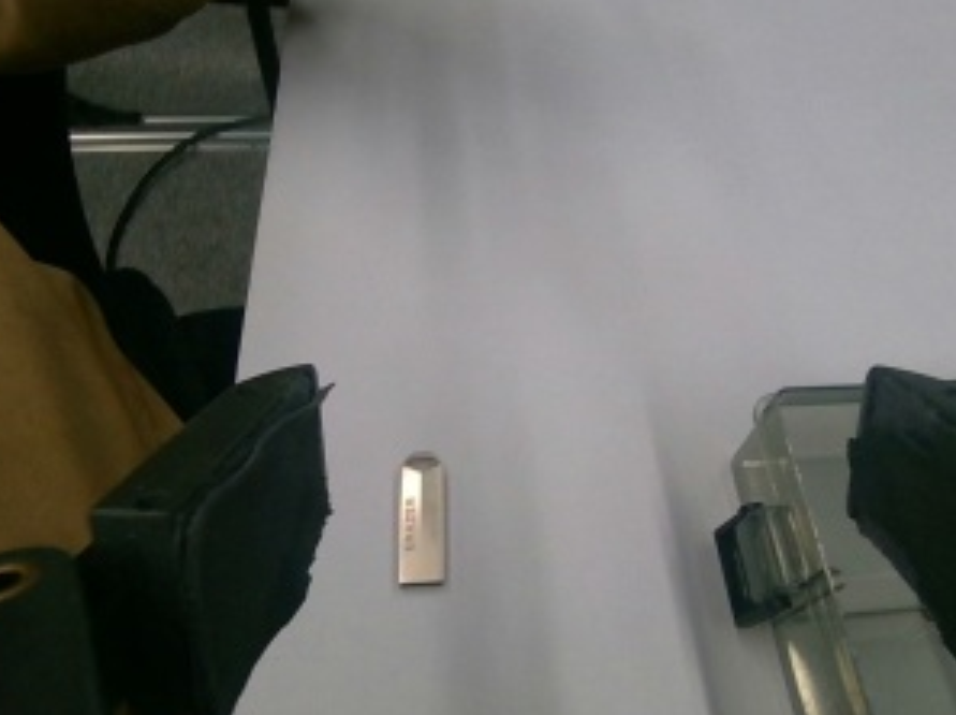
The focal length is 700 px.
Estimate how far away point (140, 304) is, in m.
0.325
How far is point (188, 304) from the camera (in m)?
0.961
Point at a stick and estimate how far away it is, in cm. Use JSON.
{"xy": [423, 520], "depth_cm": 19.7}
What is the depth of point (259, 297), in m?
0.234
